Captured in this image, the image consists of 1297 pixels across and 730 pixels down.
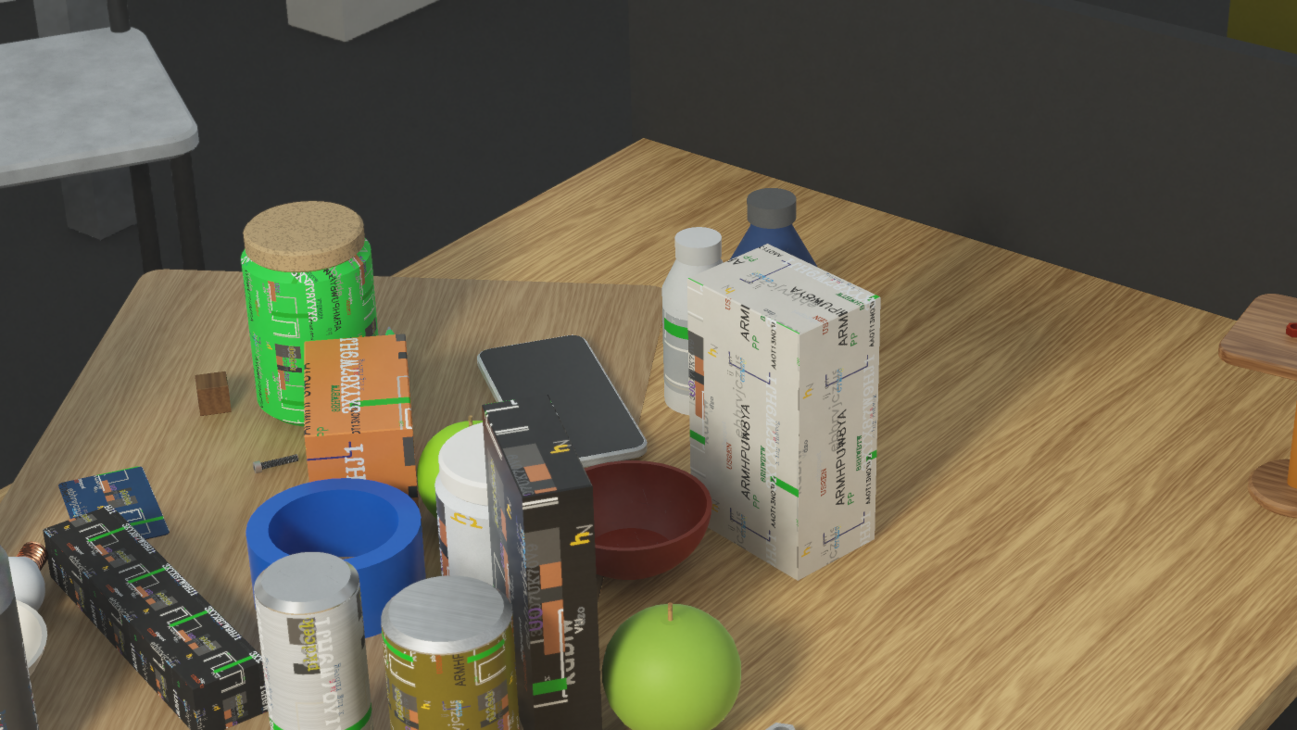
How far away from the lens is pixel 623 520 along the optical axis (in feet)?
5.090

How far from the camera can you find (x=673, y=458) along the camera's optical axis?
1.629m

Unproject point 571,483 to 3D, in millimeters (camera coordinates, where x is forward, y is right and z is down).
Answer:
(1283, -39, 60)

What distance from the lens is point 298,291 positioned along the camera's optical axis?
1.615m

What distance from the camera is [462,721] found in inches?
50.01

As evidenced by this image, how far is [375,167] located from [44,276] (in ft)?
1.989

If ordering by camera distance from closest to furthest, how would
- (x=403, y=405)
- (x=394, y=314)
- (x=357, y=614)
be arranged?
(x=357, y=614) → (x=403, y=405) → (x=394, y=314)

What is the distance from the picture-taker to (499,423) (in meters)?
1.336

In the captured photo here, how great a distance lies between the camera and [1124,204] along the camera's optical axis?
5.872 ft

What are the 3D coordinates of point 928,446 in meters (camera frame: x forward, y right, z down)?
(1.634, 0.180, 0.053)

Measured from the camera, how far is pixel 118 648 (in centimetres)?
145.5

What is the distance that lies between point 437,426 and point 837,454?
1.014 ft

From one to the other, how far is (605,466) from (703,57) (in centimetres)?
53.3

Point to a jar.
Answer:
(303,294)

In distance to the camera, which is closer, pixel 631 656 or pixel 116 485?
pixel 631 656

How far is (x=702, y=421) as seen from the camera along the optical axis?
152.2cm

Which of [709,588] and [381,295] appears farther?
[381,295]

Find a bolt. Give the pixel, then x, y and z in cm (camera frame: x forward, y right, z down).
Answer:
(273,462), at (162.4, -24.0, 6.2)

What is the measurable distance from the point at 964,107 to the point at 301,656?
0.774m
